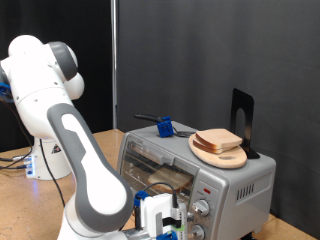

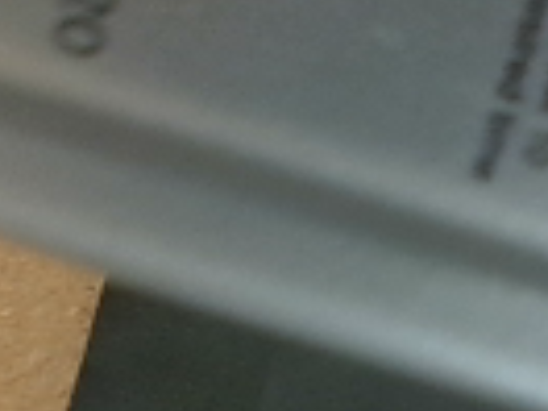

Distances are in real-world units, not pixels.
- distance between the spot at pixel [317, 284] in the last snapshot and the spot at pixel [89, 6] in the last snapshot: 2.0cm
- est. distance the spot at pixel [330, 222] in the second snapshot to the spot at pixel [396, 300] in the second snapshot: 0.6cm
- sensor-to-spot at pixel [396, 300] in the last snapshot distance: 7.0cm
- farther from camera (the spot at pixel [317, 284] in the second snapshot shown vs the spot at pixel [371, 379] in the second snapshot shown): the spot at pixel [371, 379] in the second snapshot shown
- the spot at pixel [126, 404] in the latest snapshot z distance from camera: 45.1cm
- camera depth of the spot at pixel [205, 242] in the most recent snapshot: 7.1cm
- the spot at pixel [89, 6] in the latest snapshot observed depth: 7.1cm
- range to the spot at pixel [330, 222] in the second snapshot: 7.0cm
